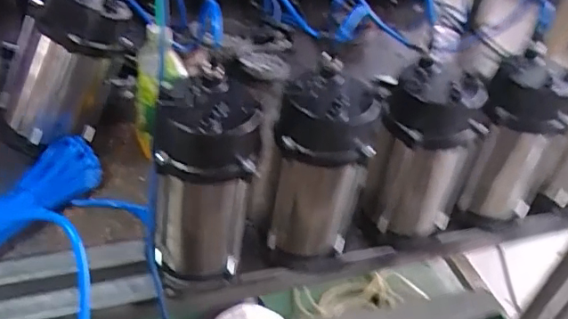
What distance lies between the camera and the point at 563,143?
0.826m

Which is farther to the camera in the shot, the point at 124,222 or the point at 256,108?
the point at 124,222

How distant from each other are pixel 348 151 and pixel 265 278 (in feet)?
0.764

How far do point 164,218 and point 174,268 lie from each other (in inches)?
3.48

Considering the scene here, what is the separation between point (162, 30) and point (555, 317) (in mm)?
1067

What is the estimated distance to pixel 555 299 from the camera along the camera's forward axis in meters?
1.194

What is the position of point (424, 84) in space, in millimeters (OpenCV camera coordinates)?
(169, -91, 634)

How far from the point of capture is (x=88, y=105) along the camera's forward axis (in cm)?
87.1

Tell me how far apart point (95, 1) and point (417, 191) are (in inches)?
20.12

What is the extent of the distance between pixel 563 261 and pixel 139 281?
92.8cm

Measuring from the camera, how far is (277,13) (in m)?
1.306

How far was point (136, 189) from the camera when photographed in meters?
0.825

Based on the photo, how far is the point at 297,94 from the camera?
1.937 ft

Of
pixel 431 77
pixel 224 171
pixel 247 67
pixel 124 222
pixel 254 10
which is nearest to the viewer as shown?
pixel 224 171

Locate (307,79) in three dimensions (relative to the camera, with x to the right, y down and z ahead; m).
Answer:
(0.027, -0.091, 0.603)

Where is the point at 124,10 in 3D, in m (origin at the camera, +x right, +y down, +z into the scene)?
(-0.224, -0.209, 0.739)

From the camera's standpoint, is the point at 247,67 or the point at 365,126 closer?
the point at 365,126

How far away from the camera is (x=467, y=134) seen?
26.05 inches

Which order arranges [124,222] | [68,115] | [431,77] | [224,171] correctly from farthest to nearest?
1. [68,115]
2. [124,222]
3. [431,77]
4. [224,171]

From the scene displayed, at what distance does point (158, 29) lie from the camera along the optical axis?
0.754 meters

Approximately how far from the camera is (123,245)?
721 mm

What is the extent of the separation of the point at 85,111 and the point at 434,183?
0.579 metres

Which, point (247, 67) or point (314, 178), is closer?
point (314, 178)
